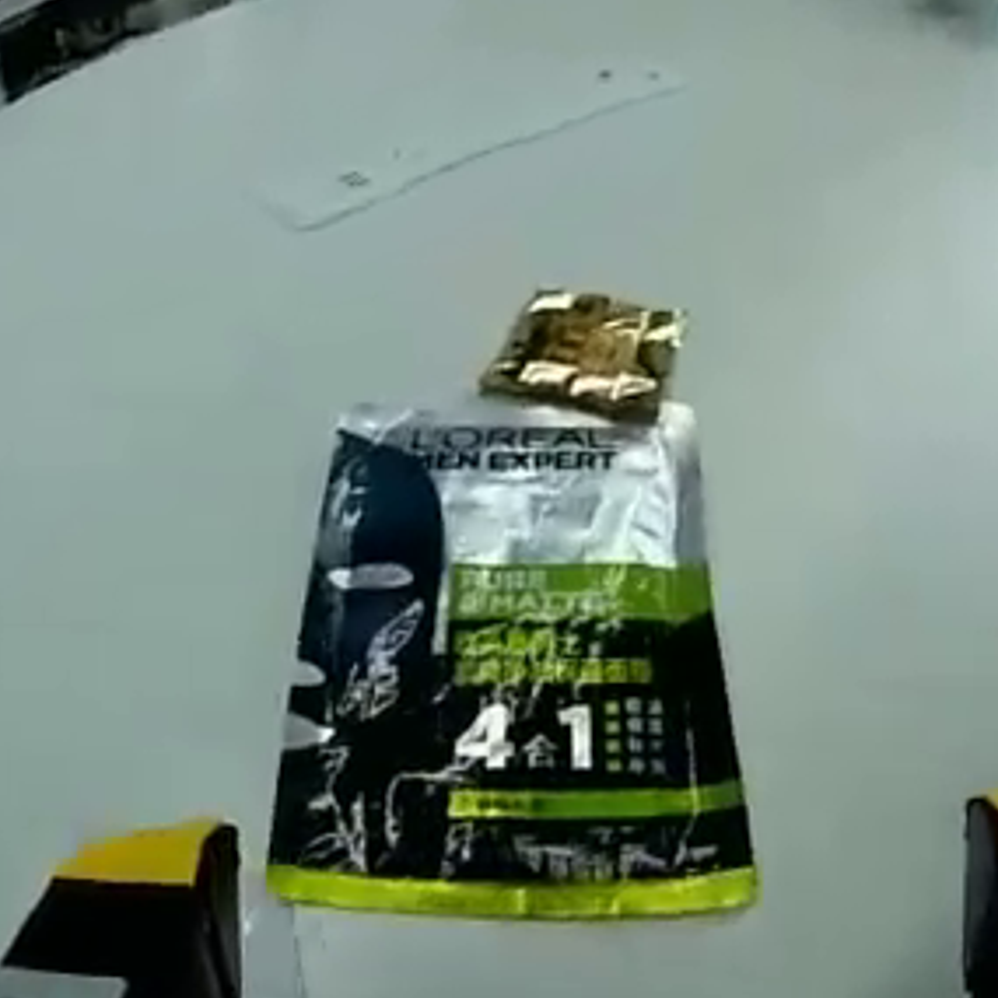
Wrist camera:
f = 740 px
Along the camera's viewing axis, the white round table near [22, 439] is 24 cm out.
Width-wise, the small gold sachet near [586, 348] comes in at 6 cm.
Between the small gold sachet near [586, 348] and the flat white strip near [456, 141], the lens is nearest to the small gold sachet.
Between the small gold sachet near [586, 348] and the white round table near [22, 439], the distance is 24 cm.
